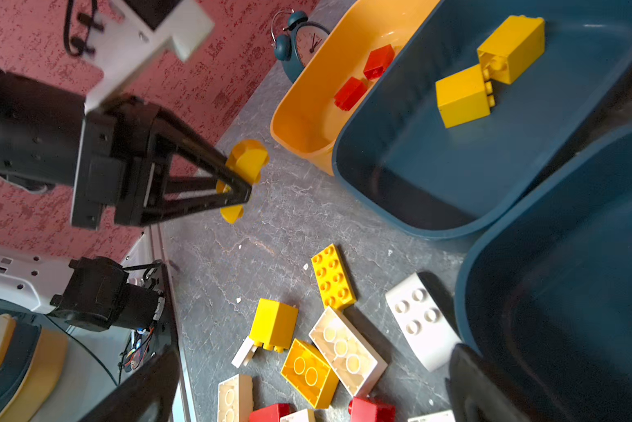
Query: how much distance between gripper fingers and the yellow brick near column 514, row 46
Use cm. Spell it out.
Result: Twenty-nine centimetres.
